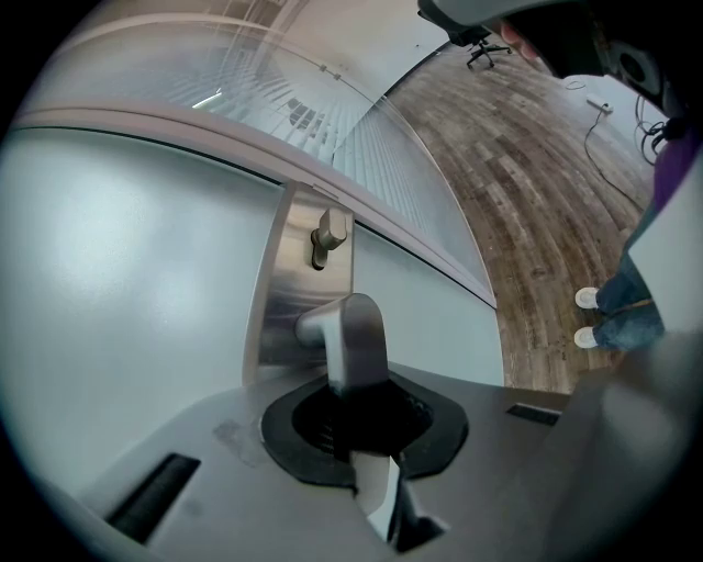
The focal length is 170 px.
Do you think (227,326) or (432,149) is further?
(432,149)

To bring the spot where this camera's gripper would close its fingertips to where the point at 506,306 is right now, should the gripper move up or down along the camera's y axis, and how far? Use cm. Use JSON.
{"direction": "down", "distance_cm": 8.6}

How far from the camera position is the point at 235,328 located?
98mm

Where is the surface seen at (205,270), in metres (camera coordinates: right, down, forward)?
(-0.107, -0.007, 0.095)

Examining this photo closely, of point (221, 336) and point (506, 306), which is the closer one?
point (221, 336)

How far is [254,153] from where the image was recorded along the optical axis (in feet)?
0.388

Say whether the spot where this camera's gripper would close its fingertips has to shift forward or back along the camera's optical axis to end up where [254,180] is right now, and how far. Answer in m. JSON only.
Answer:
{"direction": "forward", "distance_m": 0.031}

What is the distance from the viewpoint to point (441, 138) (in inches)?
49.02

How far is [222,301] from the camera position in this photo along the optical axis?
0.098 m

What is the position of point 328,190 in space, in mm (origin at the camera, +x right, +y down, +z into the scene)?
(-28, -96, 164)

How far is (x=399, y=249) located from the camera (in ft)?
0.841

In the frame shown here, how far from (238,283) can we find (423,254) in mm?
261

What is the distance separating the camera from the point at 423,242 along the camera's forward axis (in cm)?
27.7

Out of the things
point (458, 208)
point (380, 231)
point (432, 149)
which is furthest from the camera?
point (432, 149)

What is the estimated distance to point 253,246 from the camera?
12.5 cm

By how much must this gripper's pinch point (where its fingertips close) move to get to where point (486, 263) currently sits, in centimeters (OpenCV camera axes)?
(75.2, -14.7, 70.6)

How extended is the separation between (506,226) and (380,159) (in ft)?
2.984

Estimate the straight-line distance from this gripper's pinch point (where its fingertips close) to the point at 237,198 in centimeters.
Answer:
17.4

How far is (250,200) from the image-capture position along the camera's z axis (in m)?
0.134

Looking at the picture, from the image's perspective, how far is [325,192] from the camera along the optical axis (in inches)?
6.32

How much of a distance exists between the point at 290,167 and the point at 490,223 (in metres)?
1.161

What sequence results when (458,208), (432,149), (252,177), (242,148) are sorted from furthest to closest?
(432,149) > (458,208) > (252,177) > (242,148)

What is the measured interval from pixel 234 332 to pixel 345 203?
16.1cm

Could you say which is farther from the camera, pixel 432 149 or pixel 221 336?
pixel 432 149

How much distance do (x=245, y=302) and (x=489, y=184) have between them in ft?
4.639

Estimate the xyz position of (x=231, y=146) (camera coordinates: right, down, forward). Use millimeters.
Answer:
(-112, -121, 104)

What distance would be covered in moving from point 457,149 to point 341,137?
1.486m
